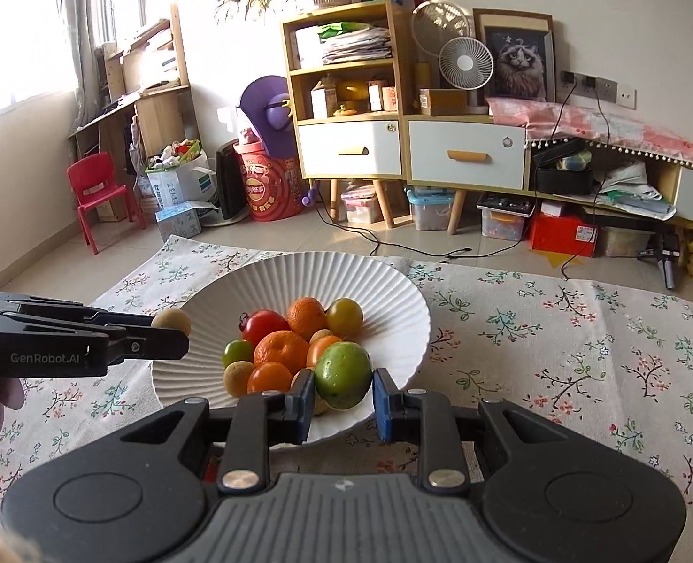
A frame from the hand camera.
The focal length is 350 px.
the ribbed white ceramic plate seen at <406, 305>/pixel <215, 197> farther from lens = Pixel <215, 197>.
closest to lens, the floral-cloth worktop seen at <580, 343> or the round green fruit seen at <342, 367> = The round green fruit.
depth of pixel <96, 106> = 1.749 m.
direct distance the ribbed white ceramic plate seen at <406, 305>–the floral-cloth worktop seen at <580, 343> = 0.157 m.
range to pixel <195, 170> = 1.495 m.
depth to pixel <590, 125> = 0.775 m.
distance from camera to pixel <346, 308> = 0.260 m.
